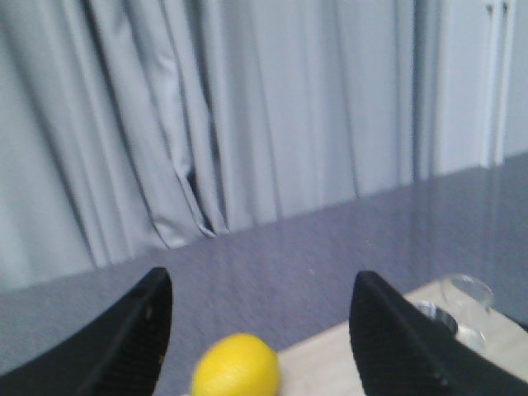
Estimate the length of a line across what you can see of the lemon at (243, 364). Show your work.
Actual size ≈ 7.1 cm
Endpoints: (197, 364), (278, 364)
Apparent size = 278 - 197 = 81 px
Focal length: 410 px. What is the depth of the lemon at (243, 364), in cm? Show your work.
Depth = focal length * actual size / apparent size = 410 * 7.1 / 81 = 35.9 cm
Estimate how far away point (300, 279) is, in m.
0.591
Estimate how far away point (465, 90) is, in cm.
90.9
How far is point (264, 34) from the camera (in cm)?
70.6
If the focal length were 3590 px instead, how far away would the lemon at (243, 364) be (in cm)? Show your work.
Depth = focal length * actual size / apparent size = 3590 * 7.1 / 81 = 314.7 cm
